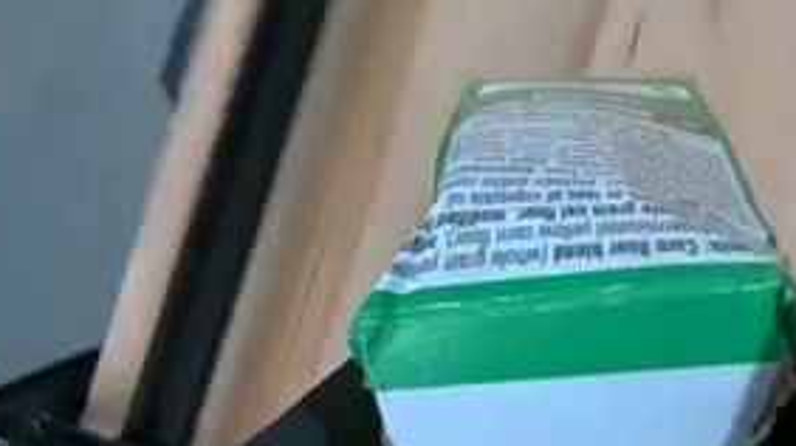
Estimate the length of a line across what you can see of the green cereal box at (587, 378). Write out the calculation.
True size ~ 3.0 cm
Opposite edges: (362, 378), (791, 378)
Size in pixels = 791 - 362 = 429 px
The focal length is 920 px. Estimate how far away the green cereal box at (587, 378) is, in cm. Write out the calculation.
Distance = focal length * true size / size in pixels = 920 * 3.0 / 429 = 6.4 cm
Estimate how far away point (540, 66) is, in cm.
31.9
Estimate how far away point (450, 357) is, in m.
0.06
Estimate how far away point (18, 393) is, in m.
0.34
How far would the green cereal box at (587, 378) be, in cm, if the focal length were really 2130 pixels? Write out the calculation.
Distance = focal length * true size / size in pixels = 2130 * 3.0 / 429 = 14.9 cm
